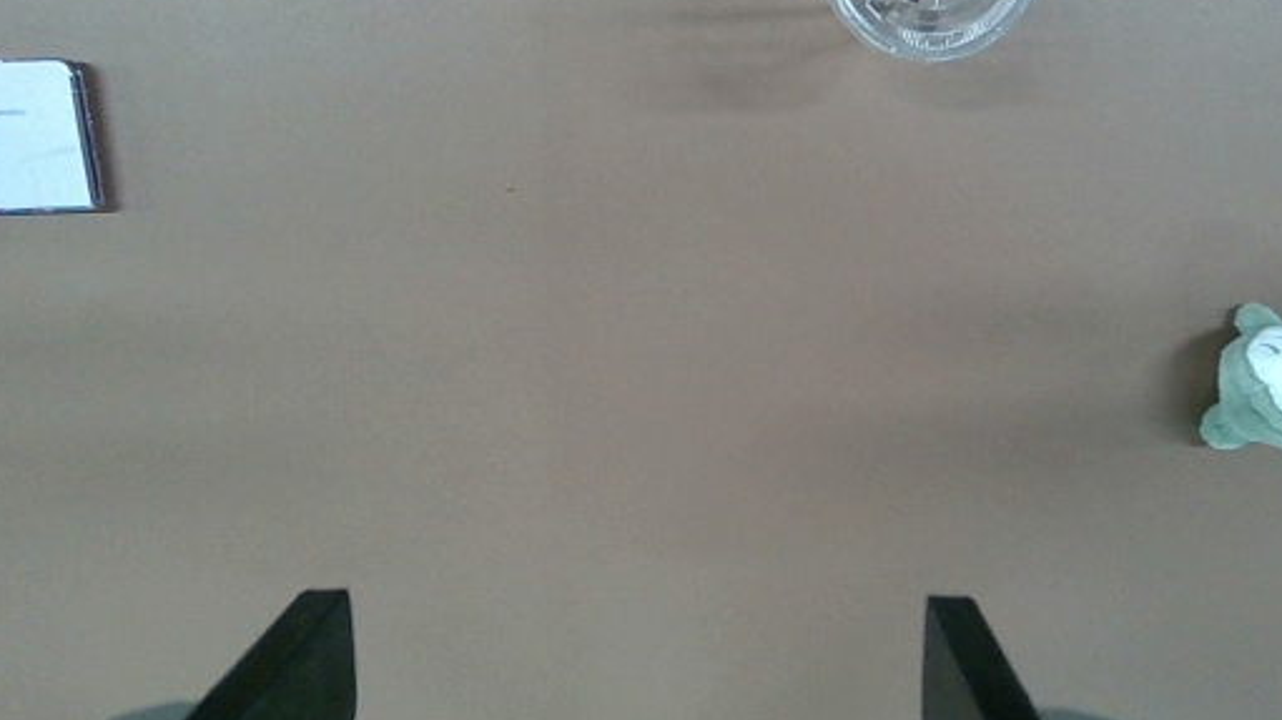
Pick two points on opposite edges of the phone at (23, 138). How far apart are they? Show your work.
Physical span ≈ 8.6 cm
Edge pixels: (18, 62), (28, 214)
Span in pixels = √((28 - 18)² + (214 - 62)²) = 152 px
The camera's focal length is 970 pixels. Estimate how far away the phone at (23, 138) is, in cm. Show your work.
Depth = focal length · physical span / span in pixels = 970 · 8.6 / 152 = 54.9 cm
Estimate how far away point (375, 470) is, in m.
0.610
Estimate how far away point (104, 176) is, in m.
0.567
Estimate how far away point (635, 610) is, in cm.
63.5
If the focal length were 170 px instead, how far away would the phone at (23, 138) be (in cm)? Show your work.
Depth = focal length · physical span / span in pixels = 170 · 8.6 / 152 = 9.6 cm
